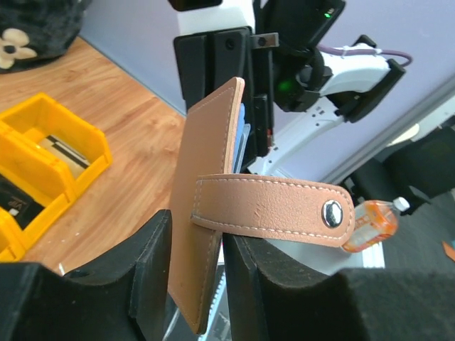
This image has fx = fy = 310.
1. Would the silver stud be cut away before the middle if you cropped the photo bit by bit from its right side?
yes
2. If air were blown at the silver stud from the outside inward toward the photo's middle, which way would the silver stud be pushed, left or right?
left
